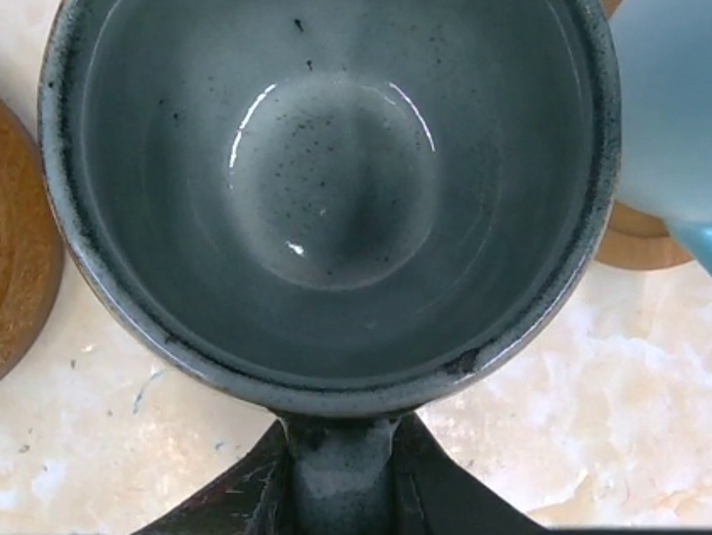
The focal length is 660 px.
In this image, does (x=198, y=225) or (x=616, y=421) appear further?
(x=616, y=421)

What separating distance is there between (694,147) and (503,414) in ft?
0.33

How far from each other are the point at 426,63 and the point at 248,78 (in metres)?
0.03

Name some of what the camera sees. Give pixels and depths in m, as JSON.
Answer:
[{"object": "tabletop", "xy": [505, 417], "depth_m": 0.211}, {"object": "lighter coaster", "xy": [641, 238], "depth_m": 0.213}]

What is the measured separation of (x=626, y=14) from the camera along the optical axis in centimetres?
16.9

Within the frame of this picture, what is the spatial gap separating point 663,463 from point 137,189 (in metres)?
0.19

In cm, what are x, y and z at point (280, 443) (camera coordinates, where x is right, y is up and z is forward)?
(-1.3, -3.0, 11.2)

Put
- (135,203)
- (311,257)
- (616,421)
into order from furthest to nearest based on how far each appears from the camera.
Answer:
1. (616,421)
2. (311,257)
3. (135,203)

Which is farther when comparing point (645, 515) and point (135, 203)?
point (645, 515)

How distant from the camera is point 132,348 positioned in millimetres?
196

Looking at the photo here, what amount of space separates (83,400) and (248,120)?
0.11 m

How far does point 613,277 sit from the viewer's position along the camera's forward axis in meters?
0.22

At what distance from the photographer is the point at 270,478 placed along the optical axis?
96 mm

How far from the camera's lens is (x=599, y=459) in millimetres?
215

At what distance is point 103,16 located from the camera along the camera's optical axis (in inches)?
3.97

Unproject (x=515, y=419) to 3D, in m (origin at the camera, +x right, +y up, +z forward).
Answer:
(0.052, -0.050, 0.212)

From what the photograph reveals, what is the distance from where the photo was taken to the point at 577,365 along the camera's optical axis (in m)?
0.21

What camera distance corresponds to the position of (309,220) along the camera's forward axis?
5.21 inches
